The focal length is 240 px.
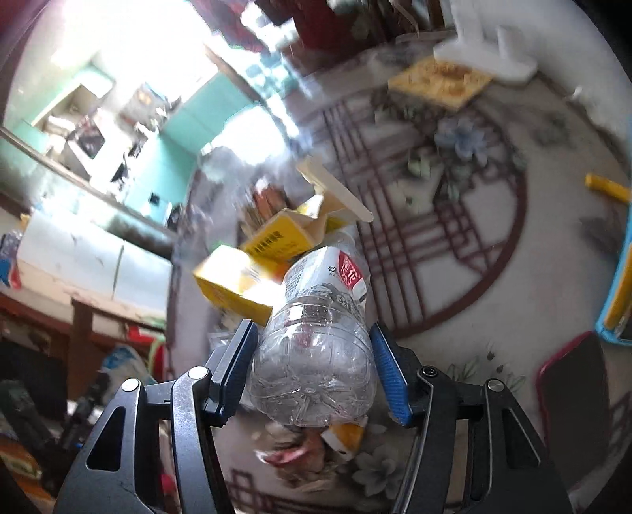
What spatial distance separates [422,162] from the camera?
10.50 inches

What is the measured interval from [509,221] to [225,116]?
2.842m

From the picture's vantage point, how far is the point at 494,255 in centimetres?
18.8

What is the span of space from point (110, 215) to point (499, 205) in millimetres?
2176

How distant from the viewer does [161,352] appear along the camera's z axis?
1.987 feet

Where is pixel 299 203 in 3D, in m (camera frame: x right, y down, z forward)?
(-0.018, -0.082, 0.351)

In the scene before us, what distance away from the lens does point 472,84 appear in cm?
25.3

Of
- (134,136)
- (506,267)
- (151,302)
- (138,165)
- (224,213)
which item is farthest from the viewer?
(134,136)

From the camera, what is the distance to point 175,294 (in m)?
0.457

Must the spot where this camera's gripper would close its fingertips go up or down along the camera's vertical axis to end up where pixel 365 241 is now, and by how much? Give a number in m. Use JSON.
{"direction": "up", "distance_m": 0.057}

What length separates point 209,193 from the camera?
531mm

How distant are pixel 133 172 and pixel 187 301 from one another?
7.181 ft

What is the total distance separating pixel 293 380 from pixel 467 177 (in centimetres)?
27.5

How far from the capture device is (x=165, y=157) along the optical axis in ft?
7.124

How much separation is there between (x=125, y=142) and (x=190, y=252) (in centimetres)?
313.3

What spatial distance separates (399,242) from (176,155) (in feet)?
9.655

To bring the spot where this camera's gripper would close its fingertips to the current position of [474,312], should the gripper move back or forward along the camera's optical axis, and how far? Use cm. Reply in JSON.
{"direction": "forward", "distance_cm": 5.4}

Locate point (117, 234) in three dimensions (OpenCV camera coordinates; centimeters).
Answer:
(-168.6, -21.8, 159.7)

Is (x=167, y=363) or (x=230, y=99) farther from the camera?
(x=230, y=99)

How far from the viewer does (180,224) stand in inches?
22.06

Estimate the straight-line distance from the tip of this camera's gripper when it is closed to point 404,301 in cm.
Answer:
13.1

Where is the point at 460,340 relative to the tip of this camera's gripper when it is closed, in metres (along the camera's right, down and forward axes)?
(0.134, 0.037, 0.053)

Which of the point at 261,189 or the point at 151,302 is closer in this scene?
the point at 261,189

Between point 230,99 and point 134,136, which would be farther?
point 134,136

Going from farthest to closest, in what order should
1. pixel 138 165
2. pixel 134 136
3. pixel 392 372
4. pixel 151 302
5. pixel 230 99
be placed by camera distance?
pixel 134 136 > pixel 230 99 > pixel 138 165 > pixel 151 302 > pixel 392 372

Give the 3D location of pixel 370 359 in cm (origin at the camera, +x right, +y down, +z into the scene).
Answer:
(2.5, 4.3, 9.6)

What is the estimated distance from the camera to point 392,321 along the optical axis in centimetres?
22.3
